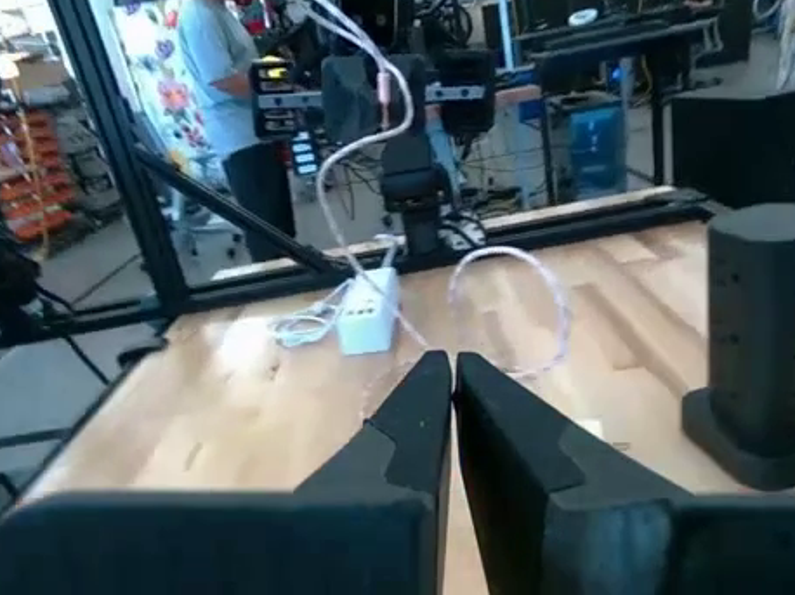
[request] What's the remaining forward stroke to the black tower outlet at column 764, row 422?
[reply] 167 mm.
[request] Estimate the sideways and vertical offset of the black tower outlet at column 764, row 422 from the gripper's line of sight.
[reply] 191 mm to the right and 128 mm down.
